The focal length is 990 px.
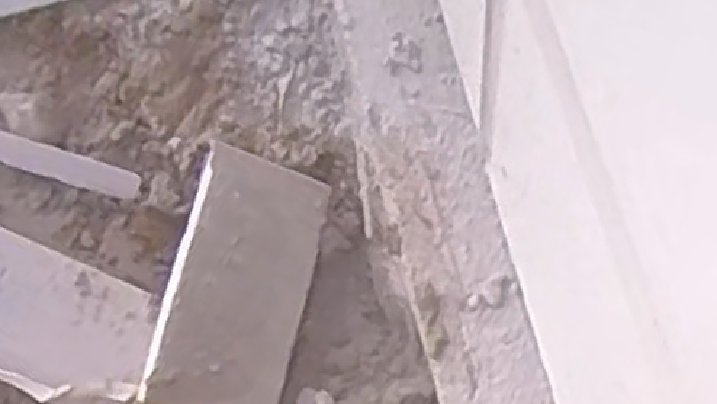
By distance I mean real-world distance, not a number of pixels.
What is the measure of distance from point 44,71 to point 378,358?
0.965ft

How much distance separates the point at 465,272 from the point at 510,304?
28 millimetres

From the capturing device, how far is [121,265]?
0.613 metres

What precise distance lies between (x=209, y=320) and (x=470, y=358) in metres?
0.151

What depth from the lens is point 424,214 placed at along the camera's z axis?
0.517 meters

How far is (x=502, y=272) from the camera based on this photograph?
0.496 meters

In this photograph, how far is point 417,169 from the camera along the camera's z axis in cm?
52.8

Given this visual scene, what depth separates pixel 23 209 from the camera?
2.070ft

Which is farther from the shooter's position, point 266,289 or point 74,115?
point 74,115

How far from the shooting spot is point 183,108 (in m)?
0.629

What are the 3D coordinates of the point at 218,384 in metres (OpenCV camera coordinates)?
(-0.076, 0.099, 0.541)

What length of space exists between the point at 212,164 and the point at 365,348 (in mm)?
136

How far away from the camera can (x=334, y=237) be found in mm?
586

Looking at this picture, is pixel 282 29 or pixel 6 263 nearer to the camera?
pixel 6 263

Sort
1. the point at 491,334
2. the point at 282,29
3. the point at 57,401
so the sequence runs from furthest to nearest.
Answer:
the point at 282,29 → the point at 57,401 → the point at 491,334

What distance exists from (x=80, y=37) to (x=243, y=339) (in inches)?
9.59

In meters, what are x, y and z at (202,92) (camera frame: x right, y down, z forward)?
(-0.098, -0.069, 0.632)

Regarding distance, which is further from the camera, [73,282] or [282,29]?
[282,29]

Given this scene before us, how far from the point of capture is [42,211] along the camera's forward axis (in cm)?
62.9

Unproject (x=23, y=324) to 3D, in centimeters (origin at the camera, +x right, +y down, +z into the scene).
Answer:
(-18.6, 6.8, 56.0)

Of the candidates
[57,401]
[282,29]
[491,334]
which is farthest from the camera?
[282,29]

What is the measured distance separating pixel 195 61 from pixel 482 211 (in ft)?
0.754

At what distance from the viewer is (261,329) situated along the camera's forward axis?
0.562 metres
